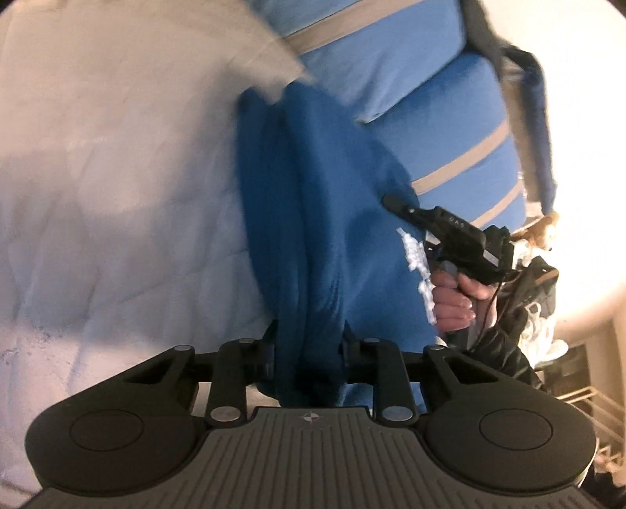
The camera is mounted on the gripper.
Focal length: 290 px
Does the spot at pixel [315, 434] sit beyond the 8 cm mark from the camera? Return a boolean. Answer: false
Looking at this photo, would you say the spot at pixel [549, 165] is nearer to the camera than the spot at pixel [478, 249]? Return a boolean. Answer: false
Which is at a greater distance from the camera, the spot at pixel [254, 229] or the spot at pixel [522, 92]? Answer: spot at pixel [522, 92]
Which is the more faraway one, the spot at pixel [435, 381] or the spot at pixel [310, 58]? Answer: spot at pixel [310, 58]
